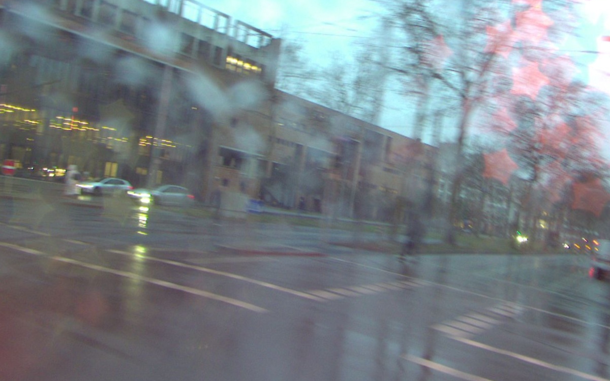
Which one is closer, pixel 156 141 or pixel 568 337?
pixel 568 337

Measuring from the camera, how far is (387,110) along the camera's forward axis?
45042mm

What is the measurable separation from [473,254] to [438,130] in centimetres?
698

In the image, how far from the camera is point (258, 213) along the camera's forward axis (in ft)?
45.2

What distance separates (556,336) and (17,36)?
4344 centimetres

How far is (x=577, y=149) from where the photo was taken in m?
45.9

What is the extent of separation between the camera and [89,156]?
42628mm

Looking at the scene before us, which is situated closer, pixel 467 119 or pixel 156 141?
pixel 156 141

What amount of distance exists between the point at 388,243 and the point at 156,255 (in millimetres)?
13754

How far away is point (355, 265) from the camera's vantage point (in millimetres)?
13913

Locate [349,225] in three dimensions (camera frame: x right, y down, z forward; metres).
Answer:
(3.76, 2.85, 41.69)

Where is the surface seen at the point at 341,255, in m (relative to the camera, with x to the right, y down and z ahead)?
(1.17, 2.02, 16.18)

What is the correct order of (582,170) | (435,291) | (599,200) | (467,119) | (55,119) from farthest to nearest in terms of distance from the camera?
(599,200), (582,170), (55,119), (467,119), (435,291)

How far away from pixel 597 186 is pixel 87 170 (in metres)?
56.5

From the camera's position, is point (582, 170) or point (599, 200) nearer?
point (582, 170)

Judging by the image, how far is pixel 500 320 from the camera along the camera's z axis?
9.28 meters

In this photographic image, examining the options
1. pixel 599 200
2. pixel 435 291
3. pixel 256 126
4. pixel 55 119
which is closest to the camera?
pixel 435 291

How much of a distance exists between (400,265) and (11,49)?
3759 centimetres

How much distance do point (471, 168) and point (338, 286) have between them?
6062 cm

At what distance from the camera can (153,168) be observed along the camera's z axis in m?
24.0

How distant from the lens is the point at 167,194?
98.1ft

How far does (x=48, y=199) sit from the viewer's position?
2033cm

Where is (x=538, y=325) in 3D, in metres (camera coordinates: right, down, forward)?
(4.45, 2.50, 9.56)
